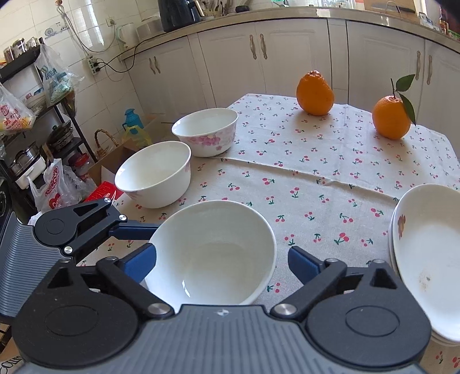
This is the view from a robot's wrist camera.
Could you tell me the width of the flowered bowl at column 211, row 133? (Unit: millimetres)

87

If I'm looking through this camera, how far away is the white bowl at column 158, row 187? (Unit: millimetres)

242

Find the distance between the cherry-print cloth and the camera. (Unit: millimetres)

258

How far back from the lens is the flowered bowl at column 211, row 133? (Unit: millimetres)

297

